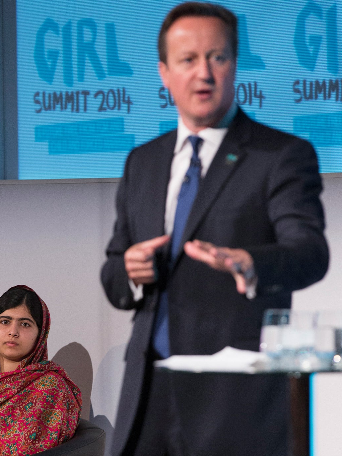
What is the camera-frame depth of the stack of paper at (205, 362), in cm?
723.6
